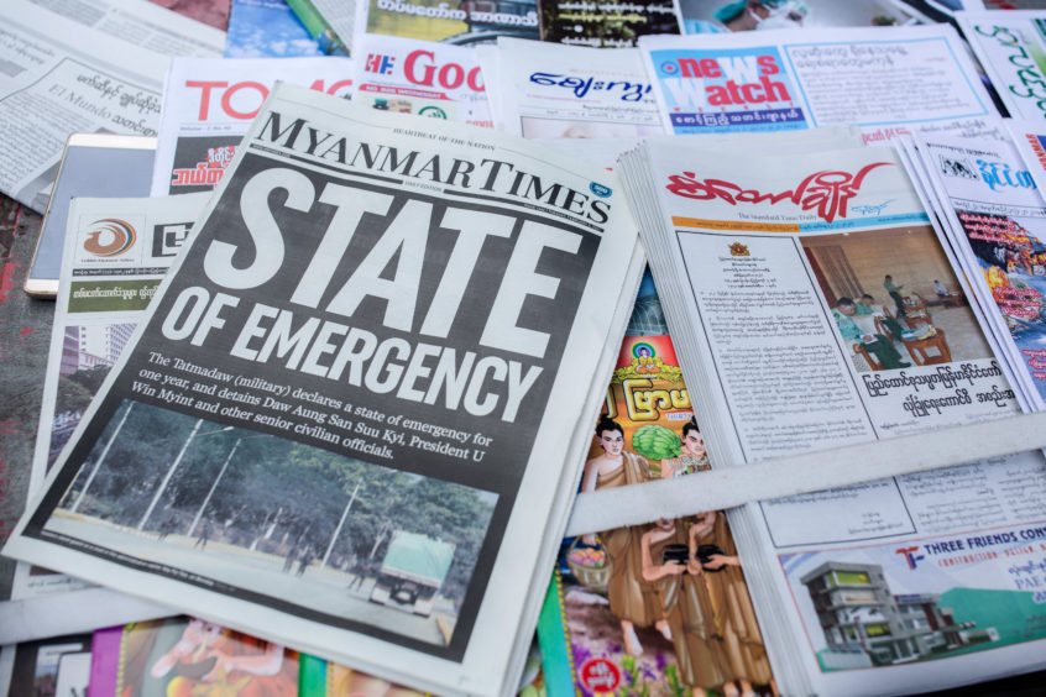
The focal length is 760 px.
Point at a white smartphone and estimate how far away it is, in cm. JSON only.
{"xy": [87, 181], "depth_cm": 55.5}
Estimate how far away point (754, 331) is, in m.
0.483
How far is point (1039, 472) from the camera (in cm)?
45.6
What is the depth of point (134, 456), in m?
0.420
